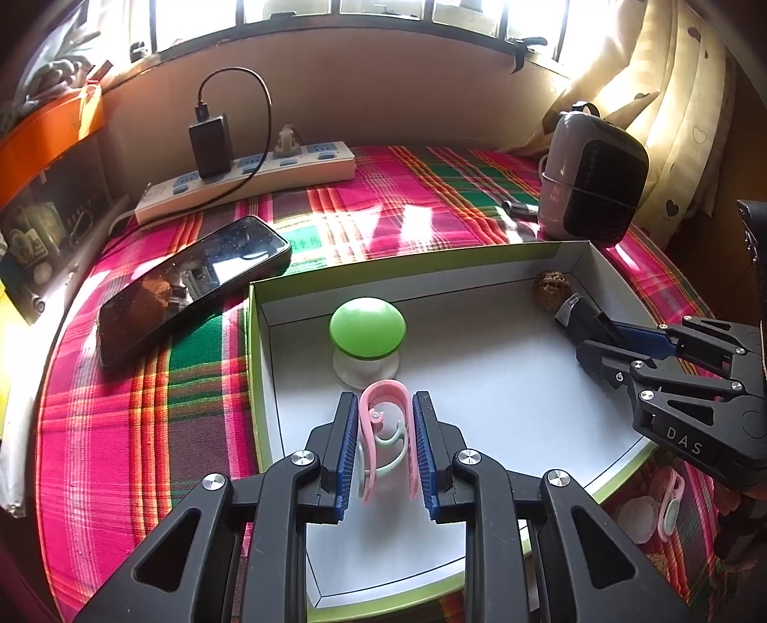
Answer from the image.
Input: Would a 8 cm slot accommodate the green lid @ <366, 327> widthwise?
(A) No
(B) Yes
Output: (B) Yes
